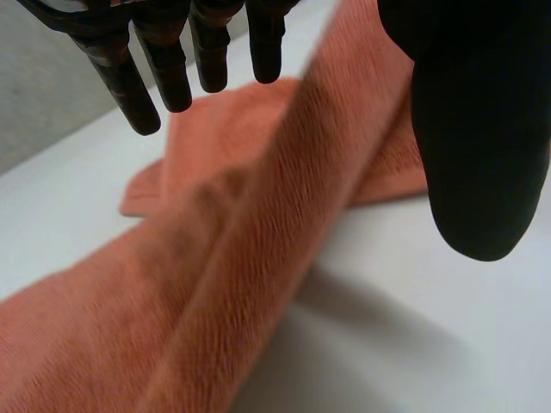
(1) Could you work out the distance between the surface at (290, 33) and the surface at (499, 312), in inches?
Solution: The segment joining the surface at (290, 33) and the surface at (499, 312) has a length of 22.7 in.
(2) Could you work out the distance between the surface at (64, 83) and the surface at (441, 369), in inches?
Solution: The segment joining the surface at (64, 83) and the surface at (441, 369) has a length of 27.7 in.
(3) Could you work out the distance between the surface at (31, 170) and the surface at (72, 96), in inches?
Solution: The segment joining the surface at (31, 170) and the surface at (72, 96) has a length of 6.5 in.
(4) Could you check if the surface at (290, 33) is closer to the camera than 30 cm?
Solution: No
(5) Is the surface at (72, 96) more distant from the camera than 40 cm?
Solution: Yes
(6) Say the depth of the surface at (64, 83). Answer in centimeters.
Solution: The camera sees the surface at (64, 83) at a depth of 59.8 cm.
